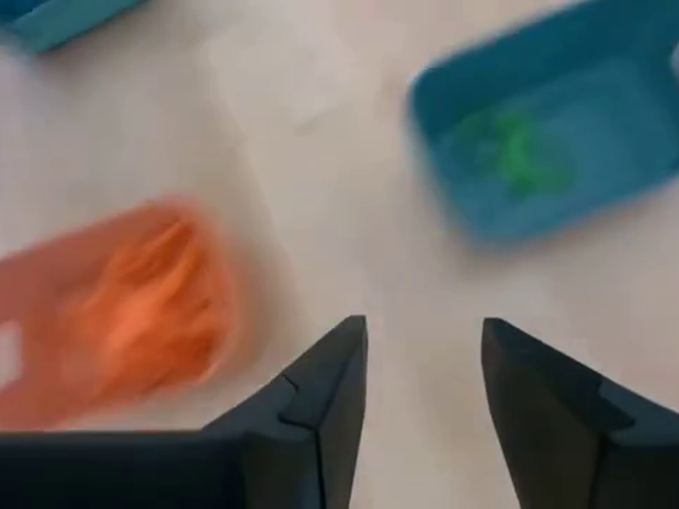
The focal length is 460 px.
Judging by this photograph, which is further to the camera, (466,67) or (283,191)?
(283,191)

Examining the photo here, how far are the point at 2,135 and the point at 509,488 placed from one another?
1.438ft

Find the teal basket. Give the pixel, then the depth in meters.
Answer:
(582, 129), 0.262 meters

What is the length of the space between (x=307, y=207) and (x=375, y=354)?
0.340ft

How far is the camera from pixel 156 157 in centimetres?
34.1

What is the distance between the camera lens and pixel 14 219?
361 mm

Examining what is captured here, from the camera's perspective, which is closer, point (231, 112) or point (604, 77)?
point (604, 77)

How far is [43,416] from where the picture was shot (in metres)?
0.282

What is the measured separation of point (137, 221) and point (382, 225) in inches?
5.54

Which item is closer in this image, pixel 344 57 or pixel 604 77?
pixel 604 77

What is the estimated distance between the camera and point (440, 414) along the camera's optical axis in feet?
0.831

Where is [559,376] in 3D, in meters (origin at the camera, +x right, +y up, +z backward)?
(0.036, -0.020, -0.071)

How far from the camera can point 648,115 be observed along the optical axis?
25.1 centimetres

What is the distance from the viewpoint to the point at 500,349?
0.089m

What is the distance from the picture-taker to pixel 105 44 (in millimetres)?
377

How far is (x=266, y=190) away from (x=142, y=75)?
0.470 feet

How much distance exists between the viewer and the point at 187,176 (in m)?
0.331

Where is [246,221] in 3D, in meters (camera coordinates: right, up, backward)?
(-0.060, 0.022, -0.312)
